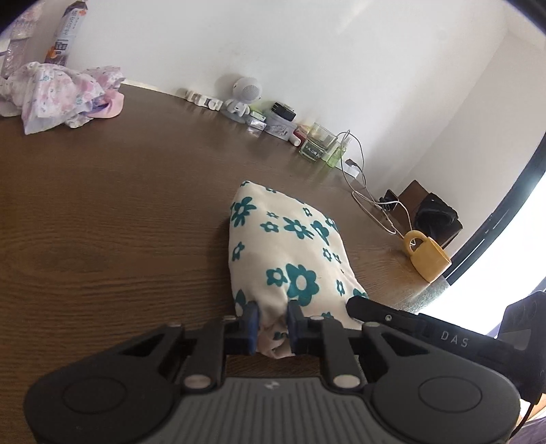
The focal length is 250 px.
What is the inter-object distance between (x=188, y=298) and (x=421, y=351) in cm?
15.5

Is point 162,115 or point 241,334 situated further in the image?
point 162,115

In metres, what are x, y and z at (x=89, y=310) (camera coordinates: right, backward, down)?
(-0.113, -0.123, 0.039)

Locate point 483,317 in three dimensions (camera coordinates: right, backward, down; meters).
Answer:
(1.327, -1.147, 0.446)

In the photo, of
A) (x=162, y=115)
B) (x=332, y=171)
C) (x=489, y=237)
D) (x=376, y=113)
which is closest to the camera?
(x=162, y=115)

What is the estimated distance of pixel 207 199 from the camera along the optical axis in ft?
0.93

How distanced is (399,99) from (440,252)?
0.84 meters

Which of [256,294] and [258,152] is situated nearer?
[256,294]

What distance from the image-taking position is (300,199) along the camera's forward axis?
0.45 m

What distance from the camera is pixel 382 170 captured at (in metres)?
1.31

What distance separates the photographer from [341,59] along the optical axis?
26.93 inches

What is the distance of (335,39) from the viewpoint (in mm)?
613

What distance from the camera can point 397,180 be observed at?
1.47 meters

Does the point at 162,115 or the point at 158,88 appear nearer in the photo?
the point at 162,115

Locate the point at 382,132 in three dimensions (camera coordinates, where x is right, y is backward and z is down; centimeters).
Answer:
(53.5, -107.3, -56.1)

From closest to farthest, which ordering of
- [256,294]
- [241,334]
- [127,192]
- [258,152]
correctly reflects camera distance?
[241,334]
[256,294]
[127,192]
[258,152]

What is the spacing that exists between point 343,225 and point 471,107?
158.1cm

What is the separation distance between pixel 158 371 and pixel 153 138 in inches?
14.12

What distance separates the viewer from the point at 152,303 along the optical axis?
6.13 inches

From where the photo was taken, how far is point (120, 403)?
0.147ft

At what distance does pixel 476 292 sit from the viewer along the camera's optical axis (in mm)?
1199

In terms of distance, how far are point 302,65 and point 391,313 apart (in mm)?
792

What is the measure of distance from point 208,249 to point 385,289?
0.28 metres
